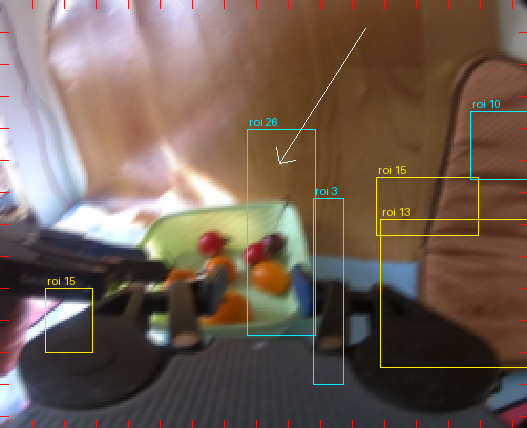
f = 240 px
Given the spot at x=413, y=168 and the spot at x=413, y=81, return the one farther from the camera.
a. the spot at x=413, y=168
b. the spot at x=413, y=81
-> a
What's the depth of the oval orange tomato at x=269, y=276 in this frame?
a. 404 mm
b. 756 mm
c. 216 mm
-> c
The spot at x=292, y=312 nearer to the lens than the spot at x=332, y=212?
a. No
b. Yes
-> b
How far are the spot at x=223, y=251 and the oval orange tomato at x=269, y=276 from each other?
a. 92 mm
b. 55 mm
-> a
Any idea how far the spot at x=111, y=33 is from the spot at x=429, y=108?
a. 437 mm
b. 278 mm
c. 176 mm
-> a
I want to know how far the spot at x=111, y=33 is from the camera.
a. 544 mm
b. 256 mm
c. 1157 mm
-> b
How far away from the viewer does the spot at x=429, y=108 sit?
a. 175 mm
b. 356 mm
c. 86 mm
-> a
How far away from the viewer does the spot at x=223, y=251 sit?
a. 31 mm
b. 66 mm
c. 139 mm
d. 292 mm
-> d
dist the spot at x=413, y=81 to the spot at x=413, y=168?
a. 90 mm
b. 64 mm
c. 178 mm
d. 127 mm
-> a
